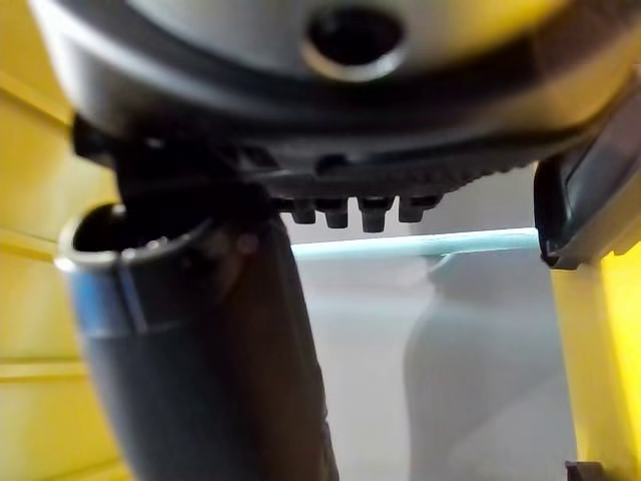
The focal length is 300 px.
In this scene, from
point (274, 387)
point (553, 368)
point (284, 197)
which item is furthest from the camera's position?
point (553, 368)

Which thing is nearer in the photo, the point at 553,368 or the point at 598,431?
the point at 598,431

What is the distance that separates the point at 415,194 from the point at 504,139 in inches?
0.98

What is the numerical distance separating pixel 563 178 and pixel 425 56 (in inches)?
2.01

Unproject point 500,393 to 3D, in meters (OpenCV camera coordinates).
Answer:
(0.086, 0.073, 0.150)

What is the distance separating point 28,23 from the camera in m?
0.144

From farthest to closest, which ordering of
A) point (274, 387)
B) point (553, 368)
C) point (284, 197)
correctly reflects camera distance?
point (553, 368), point (284, 197), point (274, 387)

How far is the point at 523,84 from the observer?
6.2 cm

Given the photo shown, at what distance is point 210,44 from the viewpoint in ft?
0.226

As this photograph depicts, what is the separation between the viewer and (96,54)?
55mm

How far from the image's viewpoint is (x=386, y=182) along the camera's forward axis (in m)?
0.075

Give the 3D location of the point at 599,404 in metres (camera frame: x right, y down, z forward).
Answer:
(0.082, 0.047, 0.090)

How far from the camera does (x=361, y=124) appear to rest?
0.068m

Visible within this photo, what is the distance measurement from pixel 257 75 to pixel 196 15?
0.016 meters

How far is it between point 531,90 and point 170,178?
0.231ft

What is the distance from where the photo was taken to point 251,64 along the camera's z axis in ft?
0.236

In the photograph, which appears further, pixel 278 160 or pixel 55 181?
pixel 55 181

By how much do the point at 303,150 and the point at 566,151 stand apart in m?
0.073

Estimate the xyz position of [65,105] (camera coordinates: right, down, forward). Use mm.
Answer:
(-148, -80, 170)

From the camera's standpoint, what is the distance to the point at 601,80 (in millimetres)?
50

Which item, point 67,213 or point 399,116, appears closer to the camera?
point 399,116

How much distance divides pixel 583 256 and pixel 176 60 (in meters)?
0.115

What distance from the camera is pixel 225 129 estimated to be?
0.067 metres
